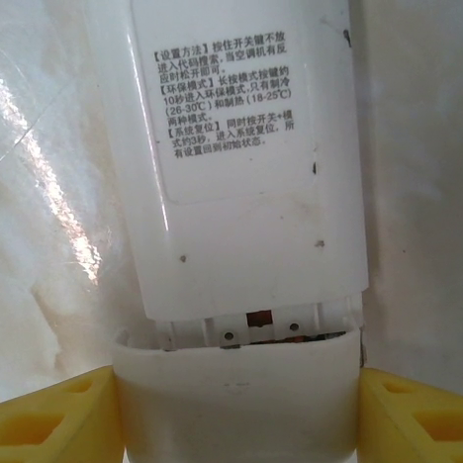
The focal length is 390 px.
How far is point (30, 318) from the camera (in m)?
0.106
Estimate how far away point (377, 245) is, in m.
0.103
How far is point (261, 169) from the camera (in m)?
0.080
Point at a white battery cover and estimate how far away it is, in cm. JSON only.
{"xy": [235, 406], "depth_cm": 8.4}
